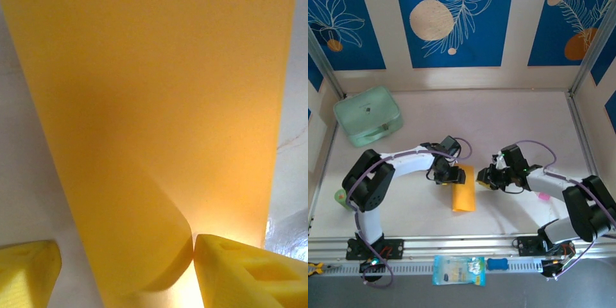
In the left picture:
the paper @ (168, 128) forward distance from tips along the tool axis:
0.013 m
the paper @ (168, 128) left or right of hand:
Right
